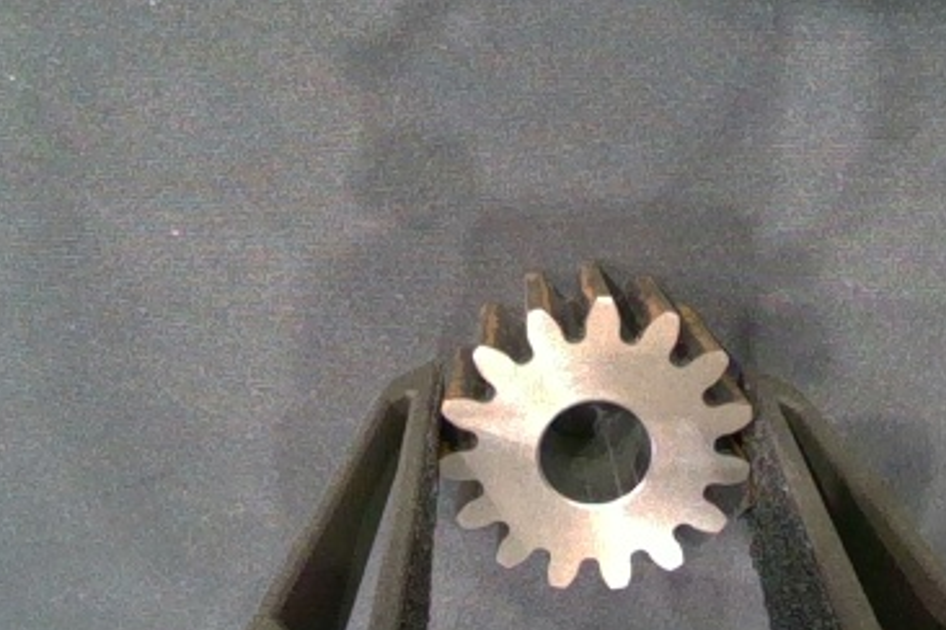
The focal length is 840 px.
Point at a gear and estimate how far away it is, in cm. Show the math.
Position in the image: (588, 383)
Endpoints: (456, 427), (743, 427)
Apparent size = 743 - 456 = 287 px
Real size: about 3.8 cm
Distance = focal length * real size / apparent size = 840 * 3.8 / 287 = 11.1 cm
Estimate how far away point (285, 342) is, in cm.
13.0
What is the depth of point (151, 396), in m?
0.133
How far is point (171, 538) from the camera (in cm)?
14.3
